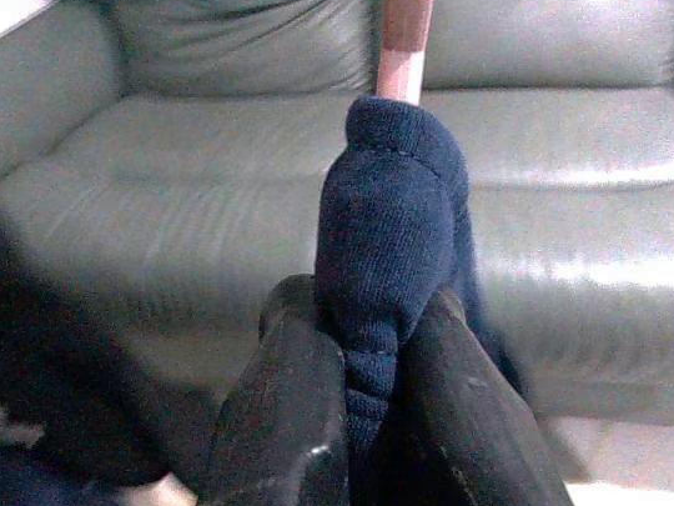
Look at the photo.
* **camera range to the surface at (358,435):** 7.0cm
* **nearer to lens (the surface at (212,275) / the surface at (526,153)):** the surface at (212,275)
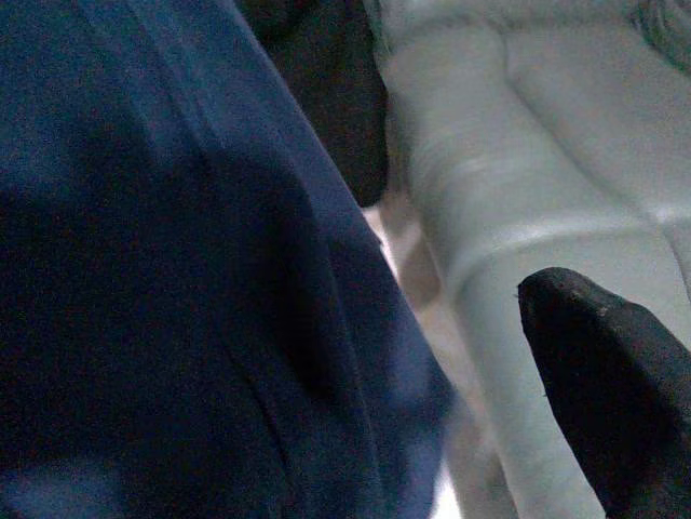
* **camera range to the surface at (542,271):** 9.4cm
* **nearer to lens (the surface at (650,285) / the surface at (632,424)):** the surface at (632,424)
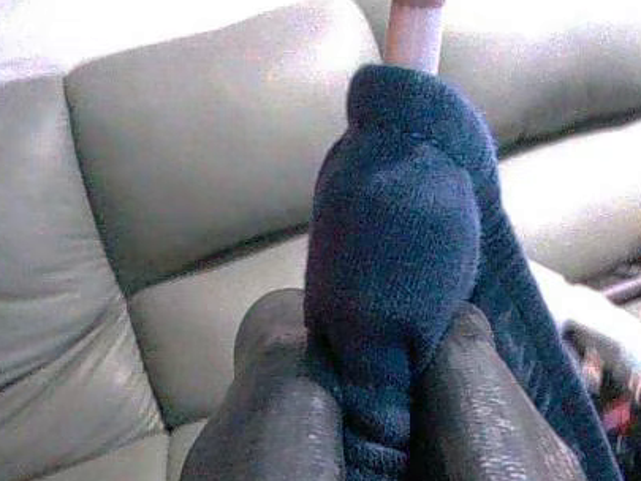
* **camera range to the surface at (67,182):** 96.9cm
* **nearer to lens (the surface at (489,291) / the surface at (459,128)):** the surface at (459,128)
